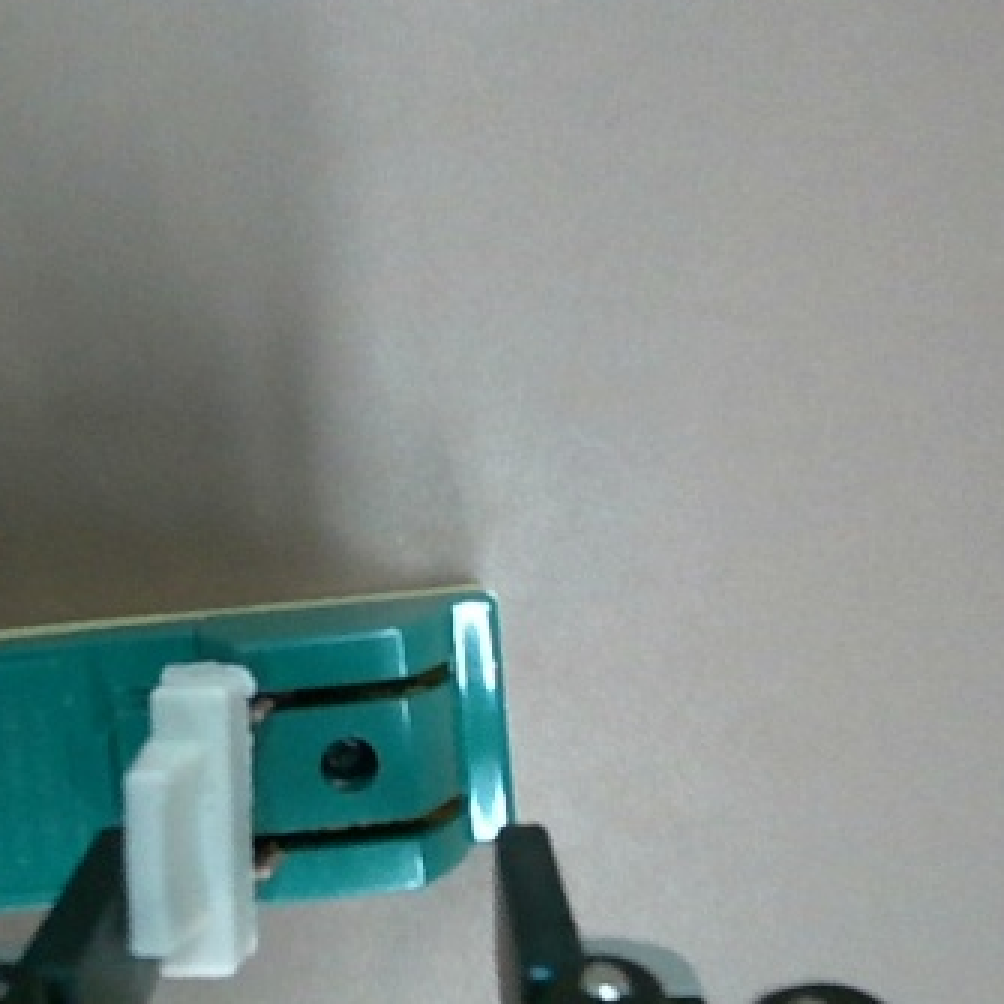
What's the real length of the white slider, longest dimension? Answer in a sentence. The real-world length of the white slider comes to approximately 41mm.
